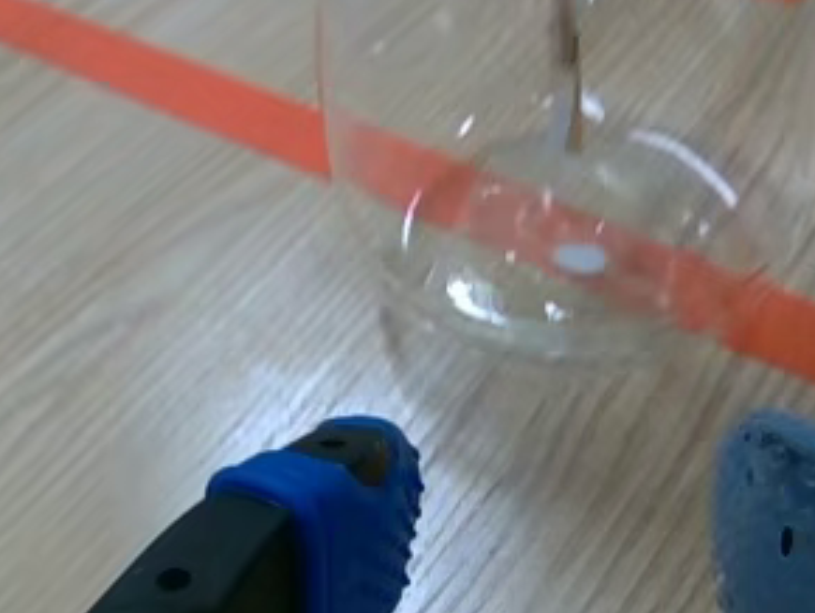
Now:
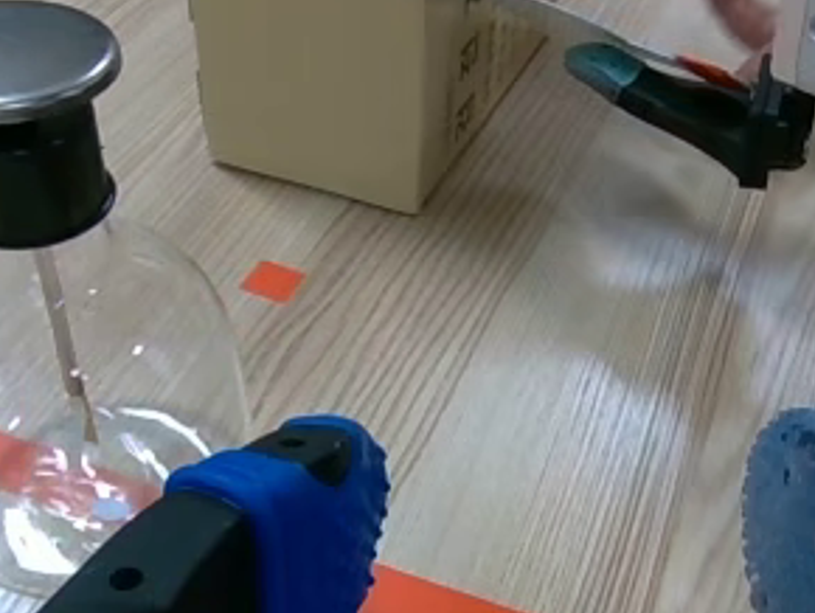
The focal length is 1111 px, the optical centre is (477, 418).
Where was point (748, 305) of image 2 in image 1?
out of view
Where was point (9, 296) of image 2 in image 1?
out of view
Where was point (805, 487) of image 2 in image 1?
on the gripper
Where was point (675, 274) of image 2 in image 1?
out of view
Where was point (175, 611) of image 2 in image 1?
on the gripper
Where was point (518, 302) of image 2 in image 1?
out of view
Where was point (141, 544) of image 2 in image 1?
on the gripper
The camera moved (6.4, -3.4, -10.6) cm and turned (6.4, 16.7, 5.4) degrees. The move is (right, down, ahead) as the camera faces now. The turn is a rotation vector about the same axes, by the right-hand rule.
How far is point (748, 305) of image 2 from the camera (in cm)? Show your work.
In image 1: out of view, so can't triangulate
Depth ~ 42.9 cm
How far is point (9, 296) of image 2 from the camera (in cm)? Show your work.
In image 1: out of view, so can't triangulate
Depth ~ 26.2 cm
